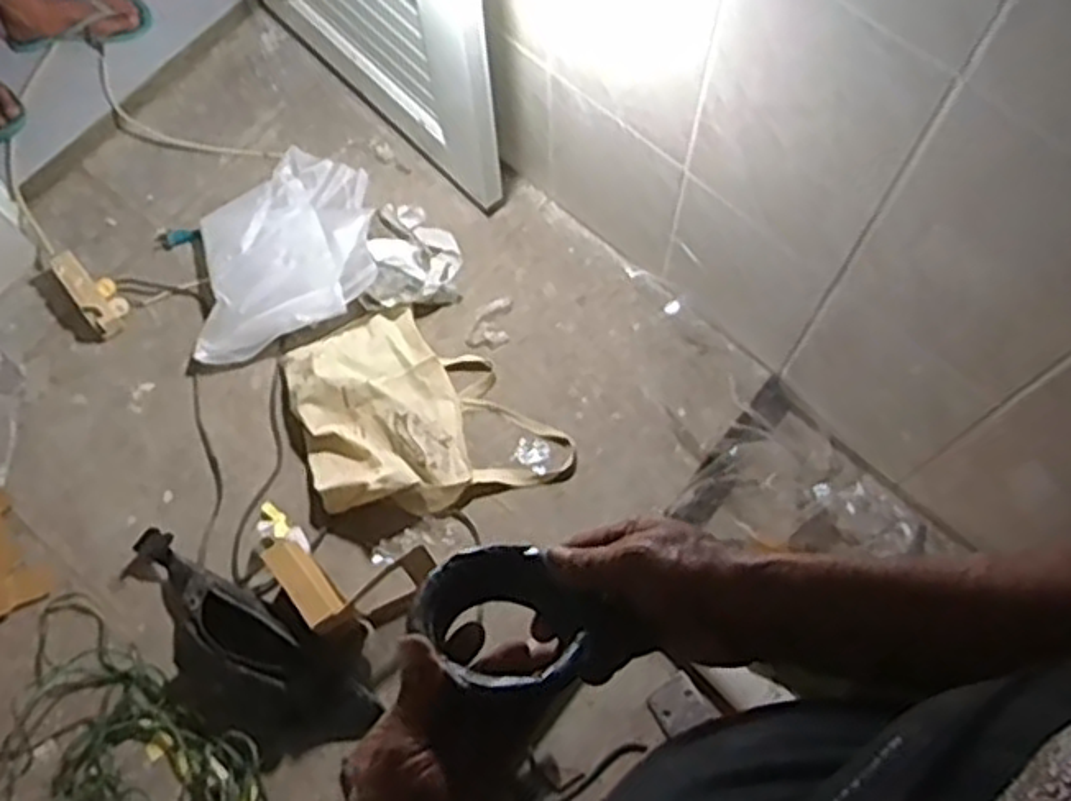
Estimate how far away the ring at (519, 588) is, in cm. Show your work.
Edges: (407, 620), (584, 620)
Real span ≈ 10.8 cm
Span in the image = 584 - 407 = 177 px
Focal length ≈ 940 px
Depth = focal length · real span / span in the image = 940 · 10.8 / 177 = 57.4 cm
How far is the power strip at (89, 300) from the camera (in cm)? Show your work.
Edges: (49, 260), (121, 326)
Real span ≈ 16.2 cm
Span in the image = √((121 - 49)² + (326 - 260)²) = 98 px
Depth = focal length · real span / span in the image = 940 · 16.2 / 98 = 155.4 cm
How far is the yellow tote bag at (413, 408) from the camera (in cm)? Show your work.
Edges: (303, 439), (573, 439)
Real span ≈ 42.0 cm
Span in the image = 573 - 303 = 270 px
Depth = focal length · real span / span in the image = 940 · 42.0 / 270 = 146.2 cm
